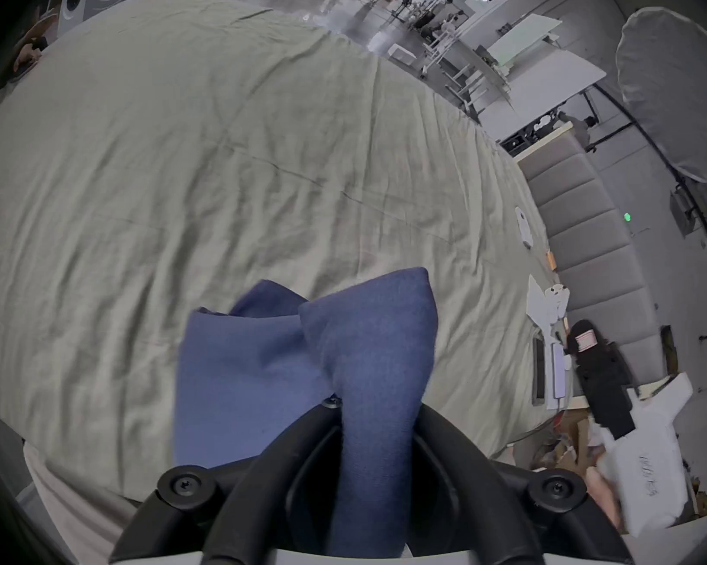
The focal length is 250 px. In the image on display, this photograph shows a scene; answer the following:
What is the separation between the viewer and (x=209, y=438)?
15.0 centimetres

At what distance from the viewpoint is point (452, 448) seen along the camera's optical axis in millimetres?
59

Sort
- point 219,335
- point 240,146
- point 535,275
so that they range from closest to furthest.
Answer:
point 219,335, point 240,146, point 535,275

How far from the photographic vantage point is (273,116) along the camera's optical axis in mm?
298

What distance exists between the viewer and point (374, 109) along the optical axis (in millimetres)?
440

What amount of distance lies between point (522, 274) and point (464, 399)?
414 mm

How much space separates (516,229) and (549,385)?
18.21 inches

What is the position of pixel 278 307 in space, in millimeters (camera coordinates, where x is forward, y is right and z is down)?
(225, -70, 23)

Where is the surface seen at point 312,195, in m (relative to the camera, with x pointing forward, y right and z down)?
(0.289, -0.051, -0.106)

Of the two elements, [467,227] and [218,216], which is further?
[467,227]

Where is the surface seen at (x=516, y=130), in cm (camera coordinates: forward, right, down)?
(193.2, 172.2, -166.1)

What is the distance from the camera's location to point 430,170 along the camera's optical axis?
457mm

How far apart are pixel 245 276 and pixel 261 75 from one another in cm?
37.0

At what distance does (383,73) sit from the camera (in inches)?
22.01

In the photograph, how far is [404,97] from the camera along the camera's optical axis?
55.1 centimetres

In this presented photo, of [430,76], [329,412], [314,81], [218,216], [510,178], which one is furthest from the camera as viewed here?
[430,76]

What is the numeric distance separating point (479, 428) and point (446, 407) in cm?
9.3

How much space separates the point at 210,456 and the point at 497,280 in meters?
0.541

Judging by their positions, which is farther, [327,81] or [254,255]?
[327,81]

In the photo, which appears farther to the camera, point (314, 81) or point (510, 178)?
point (510, 178)

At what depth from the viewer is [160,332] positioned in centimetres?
16.7

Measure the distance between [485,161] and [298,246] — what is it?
2.482 ft

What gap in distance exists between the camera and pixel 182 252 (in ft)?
0.640
